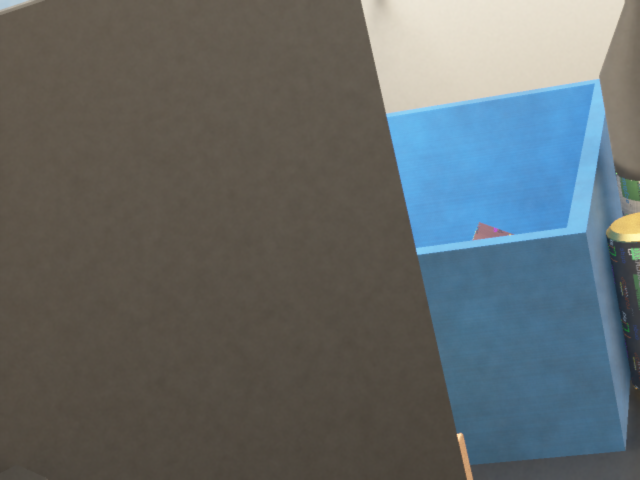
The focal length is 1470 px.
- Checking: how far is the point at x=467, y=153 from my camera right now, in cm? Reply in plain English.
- It's 141 cm away.
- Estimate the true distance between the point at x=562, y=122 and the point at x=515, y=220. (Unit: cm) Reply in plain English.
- Somewhere around 11 cm.
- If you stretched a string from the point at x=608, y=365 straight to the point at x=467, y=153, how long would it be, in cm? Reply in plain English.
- Straight line: 41 cm.
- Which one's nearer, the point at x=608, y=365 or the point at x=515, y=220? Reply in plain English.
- The point at x=608, y=365, I think.
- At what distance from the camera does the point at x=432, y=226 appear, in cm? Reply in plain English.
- It's about 144 cm away.
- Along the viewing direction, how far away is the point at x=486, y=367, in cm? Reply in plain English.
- 106 cm, roughly.
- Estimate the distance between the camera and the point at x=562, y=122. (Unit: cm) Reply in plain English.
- Depth: 138 cm.
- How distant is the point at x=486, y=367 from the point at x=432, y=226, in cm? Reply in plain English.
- Straight line: 40 cm.
